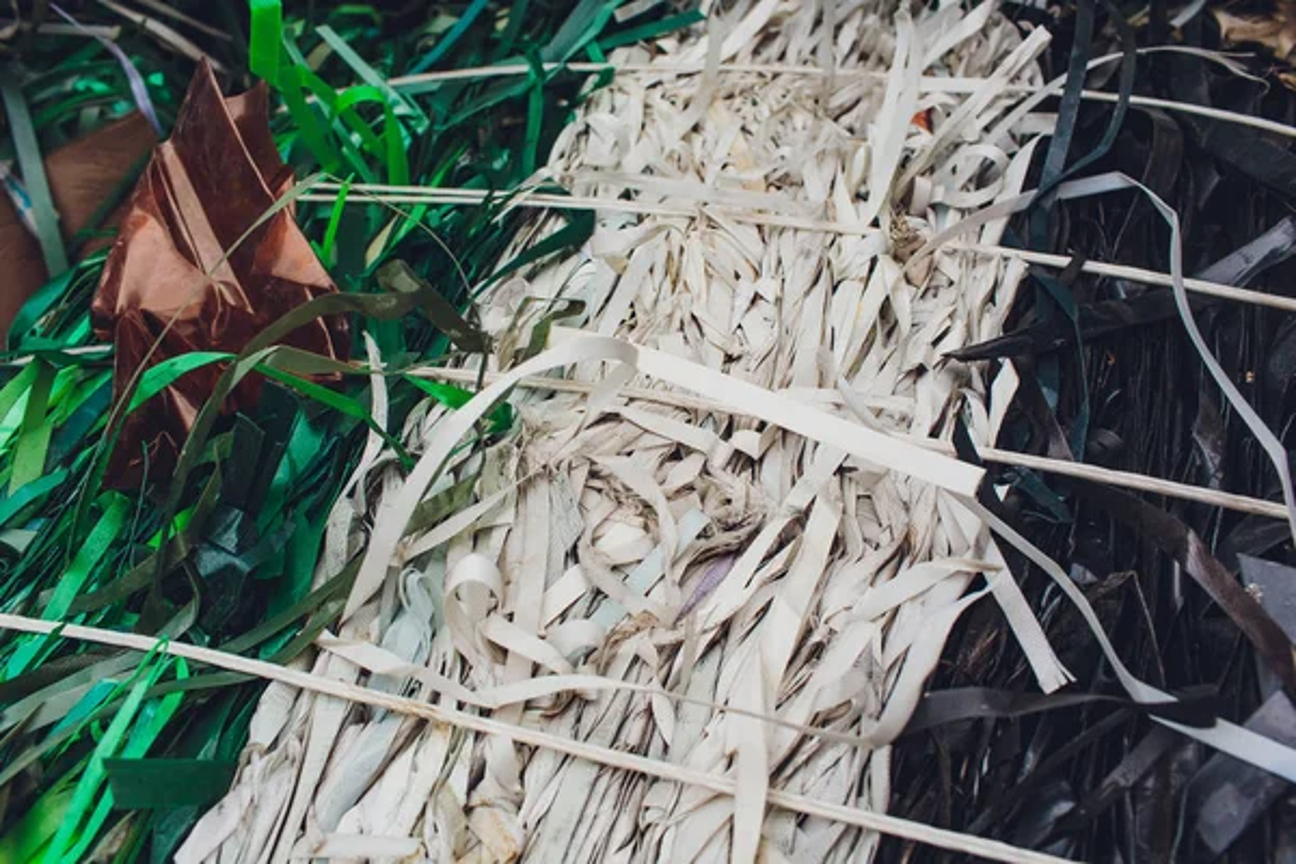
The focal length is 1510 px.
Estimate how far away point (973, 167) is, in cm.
89.3
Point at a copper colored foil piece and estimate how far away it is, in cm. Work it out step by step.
Position in the image: (204, 271)
Edges: (152, 478), (260, 85)
Span in pixels = √((260 − 152)² + (478 − 85)²) = 408 px
Actual span ≈ 22.5 cm
Distance = focal length × actual span / span in pixels = 1510 × 22.5 / 408 = 83.3 cm
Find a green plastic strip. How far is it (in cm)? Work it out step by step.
Position in the image: (33, 430)
Edges: (16, 491), (46, 363)
Span in pixels = √((46 − 16)² + (491 − 363)²) = 131 px
Actual span ≈ 7.3 cm
Distance = focal length × actual span / span in pixels = 1510 × 7.3 / 131 = 84.1 cm
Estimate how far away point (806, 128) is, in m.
0.940
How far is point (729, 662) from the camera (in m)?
0.729
